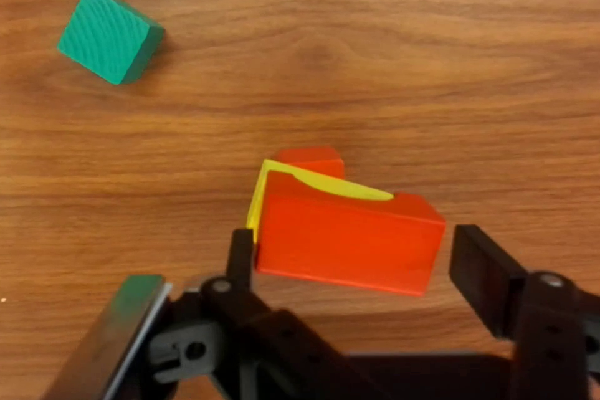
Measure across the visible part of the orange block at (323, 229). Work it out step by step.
Actual size ~ 5.9 cm
Edges: (261, 220), (438, 248)
Apparent size = sqrt((438 - 261)**2 + (248 - 220)**2) = 179 px
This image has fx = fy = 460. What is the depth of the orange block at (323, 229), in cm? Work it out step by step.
Depth = focal length * actual size / apparent size = 460 * 5.9 / 179 = 15.2 cm
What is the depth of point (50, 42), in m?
0.216
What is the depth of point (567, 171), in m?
0.233
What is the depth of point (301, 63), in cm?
21.8
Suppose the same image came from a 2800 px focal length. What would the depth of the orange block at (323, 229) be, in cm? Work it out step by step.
Depth = focal length * actual size / apparent size = 2800 * 5.9 / 179 = 92.3 cm
